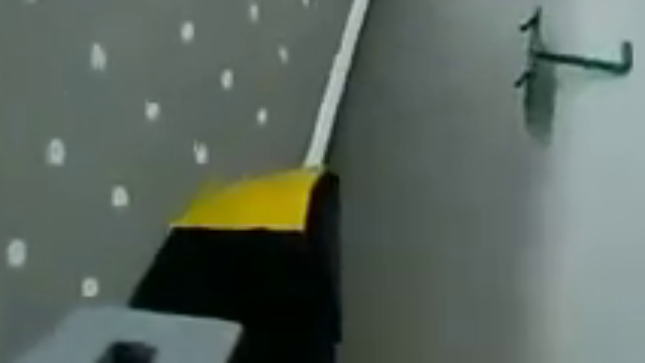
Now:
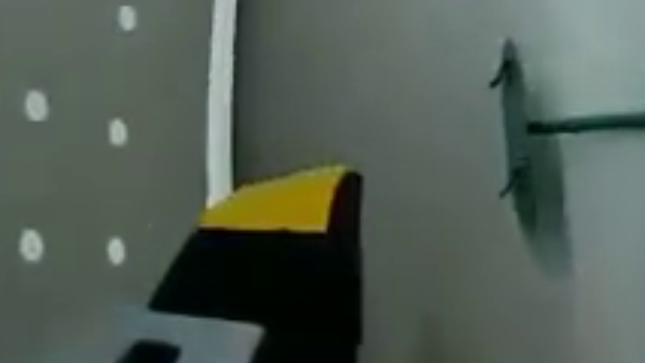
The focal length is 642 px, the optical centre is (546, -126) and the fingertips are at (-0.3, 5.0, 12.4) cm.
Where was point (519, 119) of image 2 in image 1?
[534, 48]
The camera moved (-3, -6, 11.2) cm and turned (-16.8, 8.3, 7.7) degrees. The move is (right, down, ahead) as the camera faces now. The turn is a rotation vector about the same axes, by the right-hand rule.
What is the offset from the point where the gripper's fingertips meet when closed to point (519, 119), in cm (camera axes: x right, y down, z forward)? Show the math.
Match in image 1: (534, 48)
Lens distortion: small
Corrected for the turn = (534, 48) rotated by (16.8, -8.3, -7.7) degrees = (452, -137)
Parallax in y = -137 - 119 = -256 px
Pixels from centre = -137 - (-126) = -11 px
Depth = (focal length * move down - pixels from centre * move ahead) / parallax = (642 * (-6) - (-11) * 11.2) / (-256) = (-3852 - (-123.2)) / (-256) = -3728.8 / (-256) = 14.6 cm
Right of the camera: about -0.6 cm
Down from the camera: about 5.9 cm
Offset = (right, down, depth) - fingertips = (-0.6, 5.9, 14.6) - (-0.3, 5.0, 12.4) = (-0.3, 0.9, 2.2) cm
Between the fingers? no
